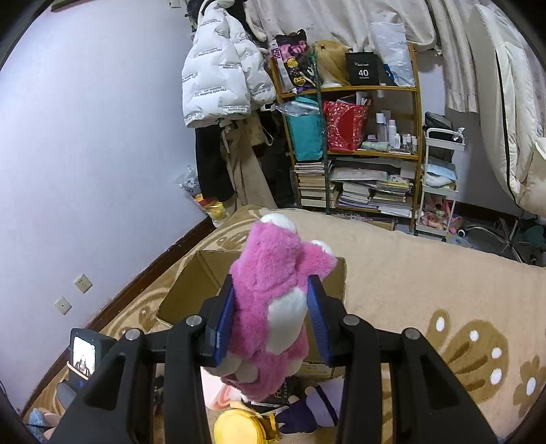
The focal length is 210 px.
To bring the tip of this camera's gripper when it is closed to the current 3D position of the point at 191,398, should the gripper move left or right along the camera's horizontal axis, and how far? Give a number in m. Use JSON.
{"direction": "left", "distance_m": 0.022}

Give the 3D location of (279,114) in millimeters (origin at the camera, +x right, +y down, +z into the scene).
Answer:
(43, -666, 1129)

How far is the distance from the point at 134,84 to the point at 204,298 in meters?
1.25

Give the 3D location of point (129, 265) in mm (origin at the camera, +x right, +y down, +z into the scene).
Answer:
(-867, 238, 1051)

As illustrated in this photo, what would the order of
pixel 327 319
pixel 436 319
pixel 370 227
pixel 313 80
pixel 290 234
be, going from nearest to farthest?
pixel 327 319 → pixel 290 234 → pixel 436 319 → pixel 370 227 → pixel 313 80

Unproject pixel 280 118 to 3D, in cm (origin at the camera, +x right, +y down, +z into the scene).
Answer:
(4.8, -65.2, 115.4)

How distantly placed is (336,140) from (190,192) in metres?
0.87

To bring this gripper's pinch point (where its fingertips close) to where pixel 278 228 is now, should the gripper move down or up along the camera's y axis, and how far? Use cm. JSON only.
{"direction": "up", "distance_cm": 3.5}

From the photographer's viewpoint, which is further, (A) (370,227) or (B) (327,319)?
(A) (370,227)

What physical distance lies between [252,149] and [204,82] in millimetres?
480

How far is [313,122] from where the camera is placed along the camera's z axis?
90.2cm

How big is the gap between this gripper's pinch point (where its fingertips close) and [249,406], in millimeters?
214

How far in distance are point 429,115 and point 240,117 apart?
0.93m

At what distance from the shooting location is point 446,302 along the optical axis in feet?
0.88

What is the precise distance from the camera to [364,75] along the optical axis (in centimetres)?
70.1

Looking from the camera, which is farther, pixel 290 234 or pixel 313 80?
pixel 313 80

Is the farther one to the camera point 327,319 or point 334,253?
point 334,253

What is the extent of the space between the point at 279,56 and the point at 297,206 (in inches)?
34.88

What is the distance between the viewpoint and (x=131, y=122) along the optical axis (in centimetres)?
88.2

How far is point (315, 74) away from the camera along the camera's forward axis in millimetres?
820

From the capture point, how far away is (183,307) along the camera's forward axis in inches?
12.20

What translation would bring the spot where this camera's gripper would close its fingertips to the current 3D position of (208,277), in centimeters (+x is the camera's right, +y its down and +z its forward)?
(-12.2, 6.0, 25.0)

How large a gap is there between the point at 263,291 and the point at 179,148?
1.32 m

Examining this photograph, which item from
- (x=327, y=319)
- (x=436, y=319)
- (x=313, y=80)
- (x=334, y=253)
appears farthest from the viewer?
(x=313, y=80)

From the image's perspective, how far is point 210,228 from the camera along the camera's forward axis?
1479 millimetres

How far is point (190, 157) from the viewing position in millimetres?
1244

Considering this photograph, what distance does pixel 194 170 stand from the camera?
1225mm
